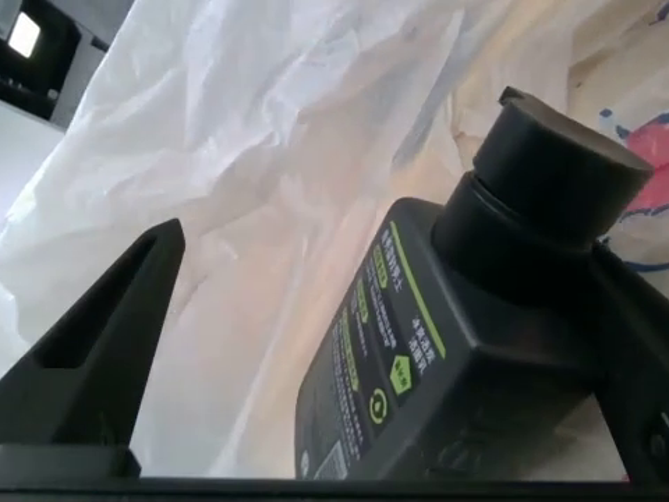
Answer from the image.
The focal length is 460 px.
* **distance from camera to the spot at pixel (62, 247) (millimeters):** 123
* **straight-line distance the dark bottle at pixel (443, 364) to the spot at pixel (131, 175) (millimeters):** 100
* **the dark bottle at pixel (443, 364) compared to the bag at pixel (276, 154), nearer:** dark bottle
